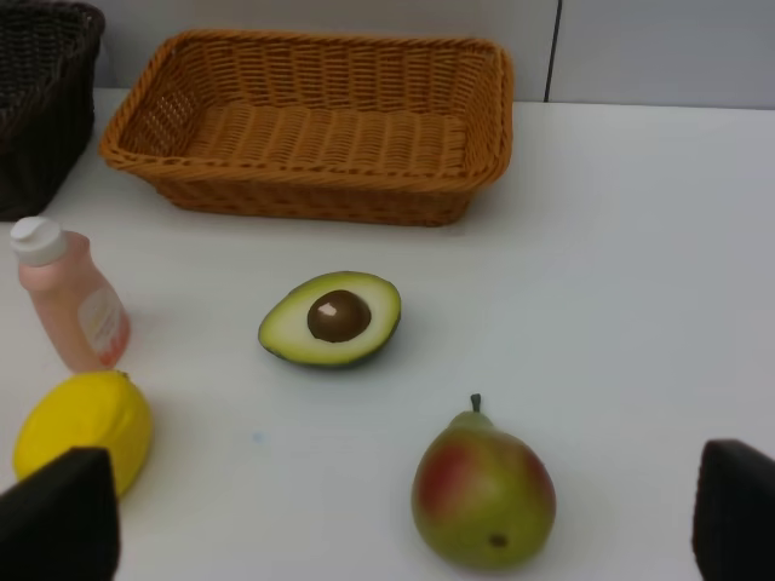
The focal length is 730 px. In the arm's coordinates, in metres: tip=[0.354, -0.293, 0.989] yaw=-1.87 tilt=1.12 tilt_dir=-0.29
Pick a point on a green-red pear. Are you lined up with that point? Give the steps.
Green-red pear: at (486, 495)
Where the gripper would land, going straight down: below the image
Gap right in the image ≈ 0.040 m
Gap up in the image ≈ 0.104 m
Image right, in the arm's axes = (cos(yaw), sin(yaw)) = (cos(-1.87), sin(-1.87)) = (-0.295, -0.956)
Image up, in the arm's axes = (-sin(yaw), cos(yaw)) = (0.956, -0.295)
Move = gap right * image right + gap up * image up = 0.040 * (-0.295, -0.956) + 0.104 * (0.956, -0.295) = (0.088, -0.069) m
Goal = tip + move = (0.354, -0.293) + (0.088, -0.069) = (0.442, -0.362) m
Distance to move = sqrt(0.088^2 + (-0.069)^2) = 0.112 m
Lined up (within 0.02 m)? 0.112 >= 0.02, so no
